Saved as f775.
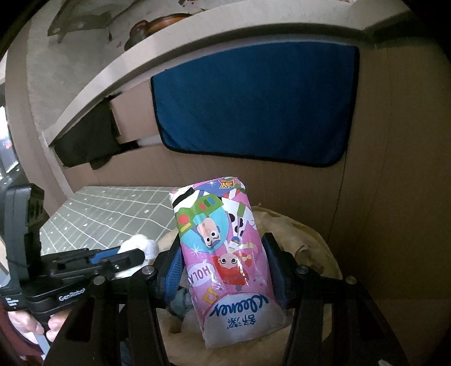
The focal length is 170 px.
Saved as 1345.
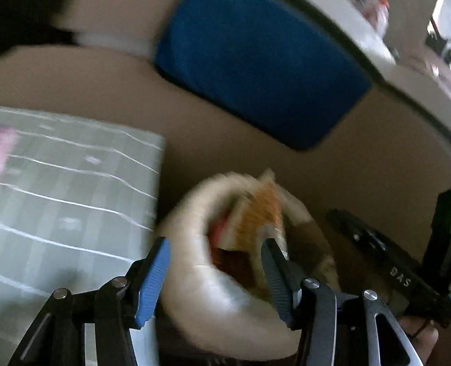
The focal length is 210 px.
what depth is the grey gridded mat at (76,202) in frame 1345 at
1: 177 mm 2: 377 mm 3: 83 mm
1
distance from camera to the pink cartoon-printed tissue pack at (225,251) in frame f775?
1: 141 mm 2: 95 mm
2
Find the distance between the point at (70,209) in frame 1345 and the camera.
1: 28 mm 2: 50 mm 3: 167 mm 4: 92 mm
3
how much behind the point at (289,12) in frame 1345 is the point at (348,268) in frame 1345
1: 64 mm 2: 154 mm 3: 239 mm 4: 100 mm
4
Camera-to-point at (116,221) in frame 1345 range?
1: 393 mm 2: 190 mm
2
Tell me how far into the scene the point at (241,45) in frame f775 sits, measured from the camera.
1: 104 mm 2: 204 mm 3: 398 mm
2
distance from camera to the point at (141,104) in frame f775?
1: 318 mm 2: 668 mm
1
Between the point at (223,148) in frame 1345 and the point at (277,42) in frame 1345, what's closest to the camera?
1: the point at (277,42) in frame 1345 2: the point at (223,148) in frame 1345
1
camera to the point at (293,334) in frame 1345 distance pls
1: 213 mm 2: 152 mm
2
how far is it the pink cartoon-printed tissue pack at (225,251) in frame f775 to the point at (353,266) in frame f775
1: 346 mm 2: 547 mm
1
